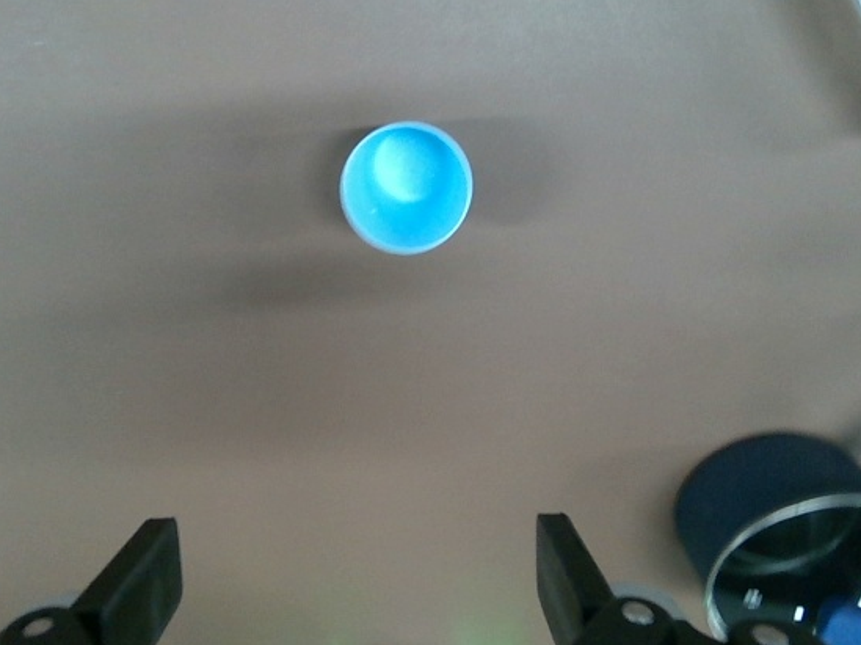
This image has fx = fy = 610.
Operator: What is the forward (approach-axis) distance from the jaw tips to the sky blue cup? Roughly is fine. Spell it out.
Robot: Twenty-seven centimetres
Operator: Is the sky blue cup on the gripper's right or left side?
Robot: Right
